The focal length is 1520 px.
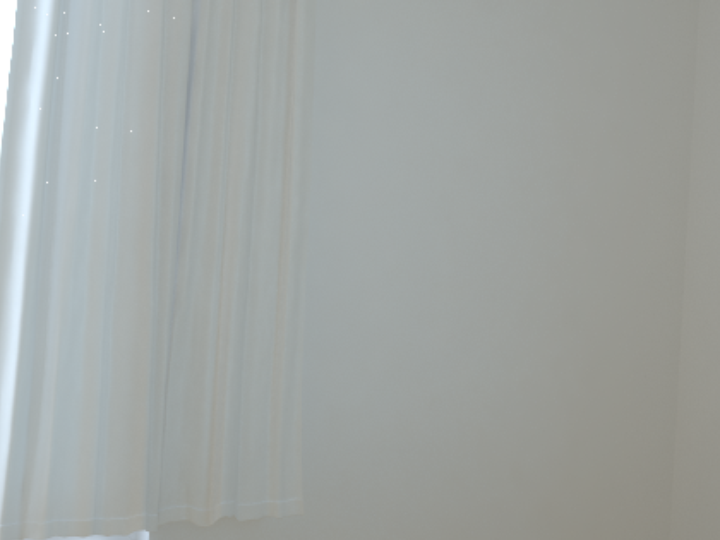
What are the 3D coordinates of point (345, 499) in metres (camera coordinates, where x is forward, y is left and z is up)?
(3.96, 0.03, -0.58)

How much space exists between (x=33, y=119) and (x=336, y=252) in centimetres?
87

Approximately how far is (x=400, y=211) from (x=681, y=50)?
44.8 inches

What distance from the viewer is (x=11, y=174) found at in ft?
11.1

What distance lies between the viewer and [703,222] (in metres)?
4.51

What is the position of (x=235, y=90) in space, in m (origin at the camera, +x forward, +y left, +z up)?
(3.62, 0.29, 0.43)

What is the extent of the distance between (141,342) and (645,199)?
5.54ft

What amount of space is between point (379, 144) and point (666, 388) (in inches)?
50.1

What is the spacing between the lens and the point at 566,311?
4.33m

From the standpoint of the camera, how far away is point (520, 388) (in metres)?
4.25

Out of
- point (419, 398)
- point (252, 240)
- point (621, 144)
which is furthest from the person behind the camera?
point (621, 144)

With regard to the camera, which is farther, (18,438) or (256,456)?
(256,456)

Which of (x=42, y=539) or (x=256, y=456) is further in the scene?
(x=256, y=456)

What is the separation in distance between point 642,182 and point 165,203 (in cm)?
159

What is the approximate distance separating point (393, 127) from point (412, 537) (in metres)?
1.07

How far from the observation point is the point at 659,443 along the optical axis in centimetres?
456

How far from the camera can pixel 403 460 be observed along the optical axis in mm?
4050

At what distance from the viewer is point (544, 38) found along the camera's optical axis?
4212 mm

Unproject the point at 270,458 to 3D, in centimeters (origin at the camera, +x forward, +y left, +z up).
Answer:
(374, 21, -44)

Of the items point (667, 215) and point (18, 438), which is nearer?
point (18, 438)

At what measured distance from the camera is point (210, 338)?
3.61m

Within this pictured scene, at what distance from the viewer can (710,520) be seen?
14.7 ft

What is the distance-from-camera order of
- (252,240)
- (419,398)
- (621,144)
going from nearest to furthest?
(252,240) < (419,398) < (621,144)
